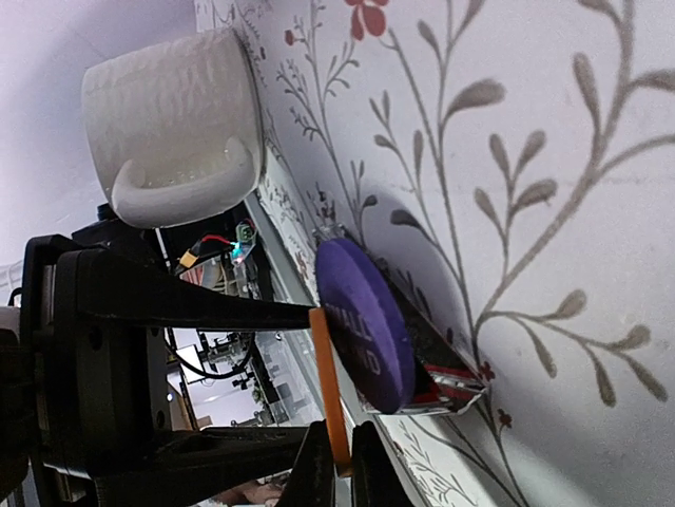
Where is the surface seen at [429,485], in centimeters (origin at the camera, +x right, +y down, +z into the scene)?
(3.2, 8.4, 10.8)

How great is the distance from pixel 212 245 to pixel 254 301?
0.744ft

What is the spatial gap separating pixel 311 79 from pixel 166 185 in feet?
0.299

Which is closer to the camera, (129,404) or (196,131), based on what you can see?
(129,404)

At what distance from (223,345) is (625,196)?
3561mm

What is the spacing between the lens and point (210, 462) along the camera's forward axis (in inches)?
3.52

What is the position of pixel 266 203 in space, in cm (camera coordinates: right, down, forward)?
(-4.3, -2.9, 21.0)

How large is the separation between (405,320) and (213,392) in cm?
381.6

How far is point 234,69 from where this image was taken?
151 mm

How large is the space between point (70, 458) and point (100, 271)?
59mm

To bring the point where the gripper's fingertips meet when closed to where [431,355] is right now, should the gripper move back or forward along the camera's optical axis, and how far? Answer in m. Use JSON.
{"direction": "back", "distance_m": 0.019}

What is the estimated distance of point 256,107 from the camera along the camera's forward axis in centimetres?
16.0

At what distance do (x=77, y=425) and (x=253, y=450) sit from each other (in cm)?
5.5

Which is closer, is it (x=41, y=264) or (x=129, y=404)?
(x=41, y=264)

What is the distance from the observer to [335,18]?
76mm

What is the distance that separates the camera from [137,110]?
137 mm

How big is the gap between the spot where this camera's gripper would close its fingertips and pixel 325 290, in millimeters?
42

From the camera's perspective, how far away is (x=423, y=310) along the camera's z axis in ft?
0.270

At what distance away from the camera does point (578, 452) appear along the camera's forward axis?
45 millimetres

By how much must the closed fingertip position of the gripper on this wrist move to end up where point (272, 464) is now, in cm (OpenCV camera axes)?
(-2.2, 1.2, 0.2)

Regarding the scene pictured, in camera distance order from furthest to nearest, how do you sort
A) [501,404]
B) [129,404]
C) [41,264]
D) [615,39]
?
[129,404], [41,264], [501,404], [615,39]

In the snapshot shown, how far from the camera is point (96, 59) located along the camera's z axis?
0.335 m

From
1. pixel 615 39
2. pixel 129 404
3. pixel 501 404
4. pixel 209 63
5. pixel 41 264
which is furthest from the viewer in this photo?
pixel 209 63

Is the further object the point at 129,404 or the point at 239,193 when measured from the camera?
the point at 239,193

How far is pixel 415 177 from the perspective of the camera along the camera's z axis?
0.070 meters

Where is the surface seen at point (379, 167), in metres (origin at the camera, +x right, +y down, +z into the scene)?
(0.009, -0.019, 0.082)

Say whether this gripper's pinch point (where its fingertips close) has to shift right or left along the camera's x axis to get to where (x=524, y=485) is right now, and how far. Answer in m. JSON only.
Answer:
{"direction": "right", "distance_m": 0.039}
